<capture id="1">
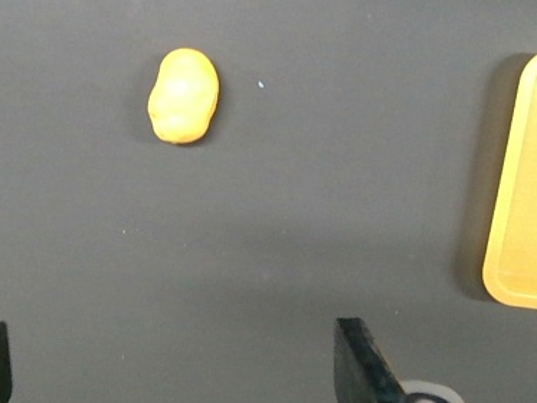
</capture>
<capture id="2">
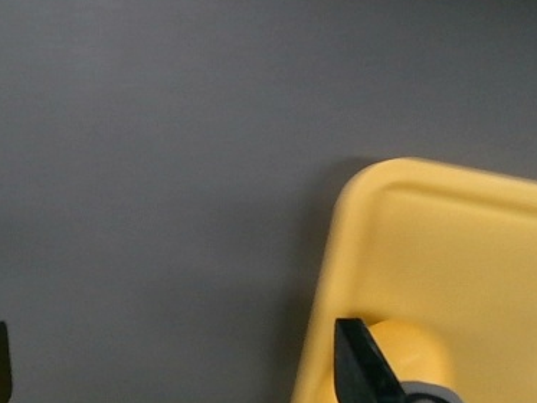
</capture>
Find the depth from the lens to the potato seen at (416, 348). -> 33.7 cm
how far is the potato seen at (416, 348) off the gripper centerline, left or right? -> 13.6 cm right
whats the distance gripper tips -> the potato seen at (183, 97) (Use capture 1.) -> 38.5 cm
